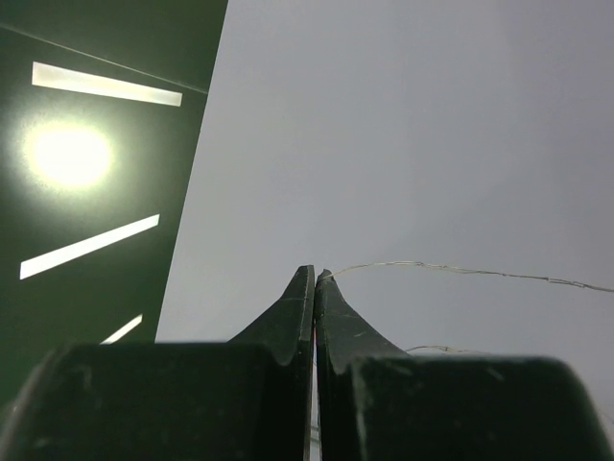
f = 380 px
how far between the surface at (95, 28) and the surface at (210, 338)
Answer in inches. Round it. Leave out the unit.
25
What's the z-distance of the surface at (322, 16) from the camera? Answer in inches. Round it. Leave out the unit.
23
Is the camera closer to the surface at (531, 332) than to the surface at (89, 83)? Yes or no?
yes
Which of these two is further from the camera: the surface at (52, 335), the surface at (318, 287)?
surface at (52, 335)
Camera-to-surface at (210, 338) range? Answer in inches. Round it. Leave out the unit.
30
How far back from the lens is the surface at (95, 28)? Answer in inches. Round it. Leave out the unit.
28
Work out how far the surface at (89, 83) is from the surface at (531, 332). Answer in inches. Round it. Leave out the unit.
80
